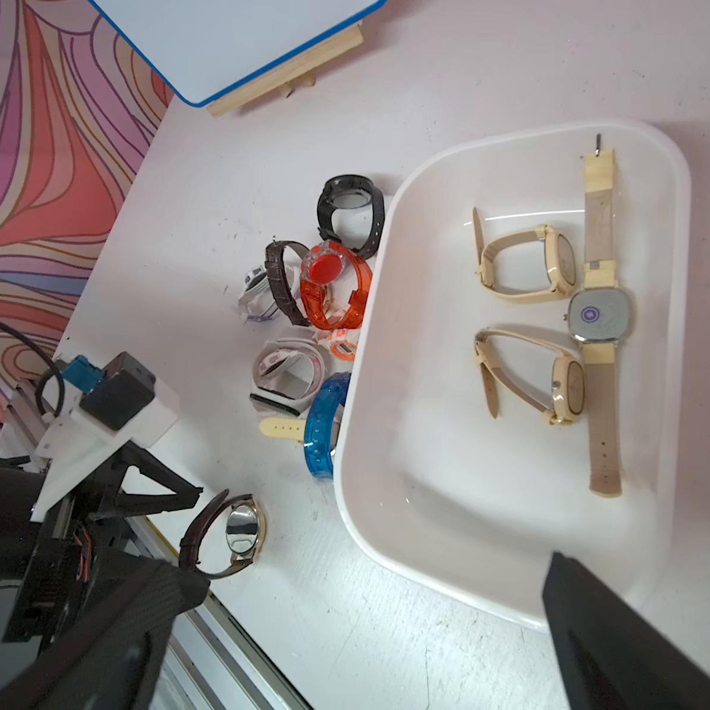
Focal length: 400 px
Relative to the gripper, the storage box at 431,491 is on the right.
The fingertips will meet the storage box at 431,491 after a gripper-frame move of 4.3 cm to the right, 11.3 cm down and 14.3 cm forward.
